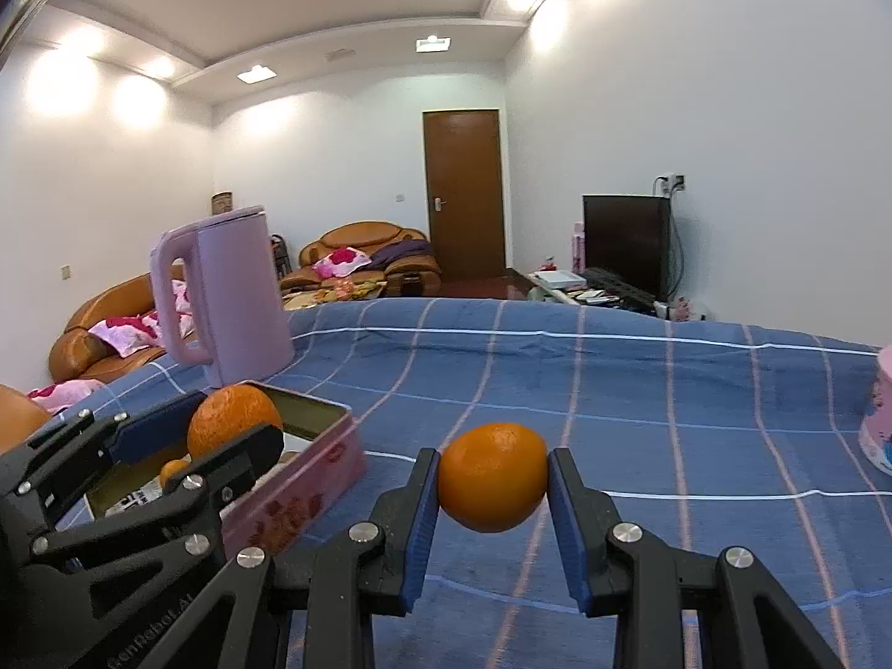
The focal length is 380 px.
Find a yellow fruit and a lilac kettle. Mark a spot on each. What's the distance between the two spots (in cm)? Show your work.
Yellow fruit: pixel (491, 471), depth ≈ 10.6 cm
Lilac kettle: pixel (225, 252), depth ≈ 35.3 cm
Difference across the image ≈ 34.4 cm
Depth difference = 35.3 − 10.6 = 24.7 cm
Total distance = √(difference across the image² + depth difference²) = √(34.4² + 24.7²) = 42.3 cm
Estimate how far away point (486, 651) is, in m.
0.136
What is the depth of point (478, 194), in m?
4.096
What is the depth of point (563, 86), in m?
2.250
